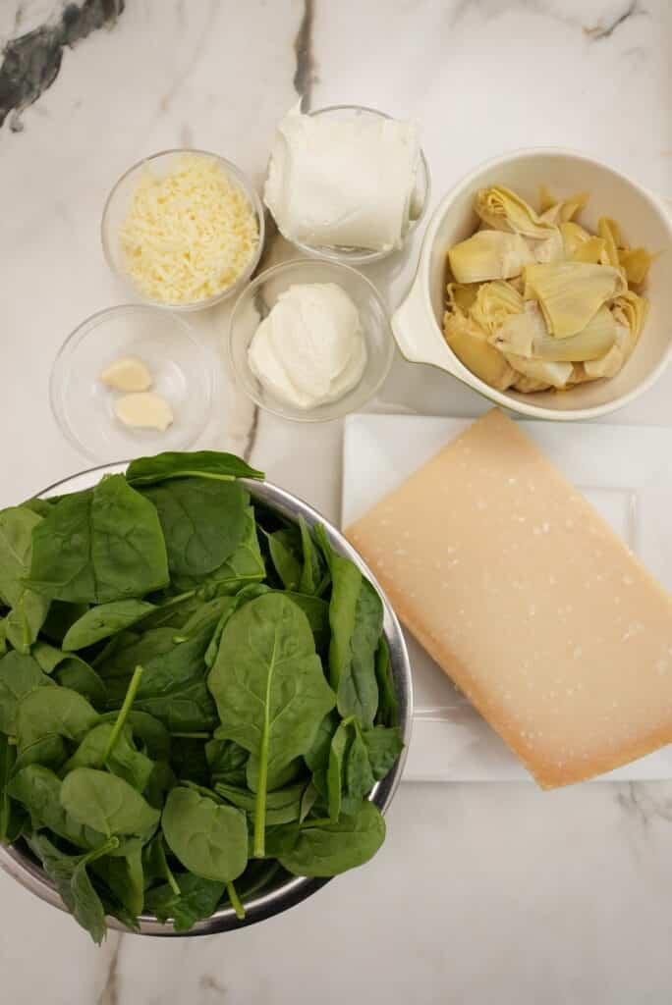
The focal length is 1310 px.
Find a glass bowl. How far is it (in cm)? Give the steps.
Pixel: (262, 306)
Opposite edges: (235, 308), (391, 361)
Size in pixels = sqrt((391 - 235)**2 + (361 - 308)**2) = 165 px
Physical size ~ 8.9 cm
Depth = focal length * physical size / size in pixels = 1310 * 8.9 / 165 = 70.7 cm
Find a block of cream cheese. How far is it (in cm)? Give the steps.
Pixel: (342, 179)
Opposite edges: (267, 177), (415, 183)
Size in pixels = sqrt((415 - 267)**2 + (183 - 177)**2) = 148 px
Physical size ~ 7.3 cm
Depth = focal length * physical size / size in pixels = 1310 * 7.3 / 148 = 64.6 cm
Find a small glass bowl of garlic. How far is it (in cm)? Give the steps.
Pixel: (132, 384)
Opposite edges: (51, 406), (214, 362)
Size in pixels = sqrt((214 - 51)**2 + (406 - 362)**2) = 169 px
Physical size ~ 9.1 cm
Depth = focal length * physical size / size in pixels = 1310 * 9.1 / 169 = 70.5 cm
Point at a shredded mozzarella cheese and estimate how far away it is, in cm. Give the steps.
Pixel: (188, 232)
Opposite edges: (161, 300), (215, 160)
Size in pixels = sqrt((215 - 161)**2 + (300 - 160)**2) = 150 px
Physical size ~ 7.8 cm
Depth = focal length * physical size / size in pixels = 1310 * 7.8 / 150 = 68.1 cm
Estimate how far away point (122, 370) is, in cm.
70.3
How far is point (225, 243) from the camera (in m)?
0.675
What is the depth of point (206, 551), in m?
0.534
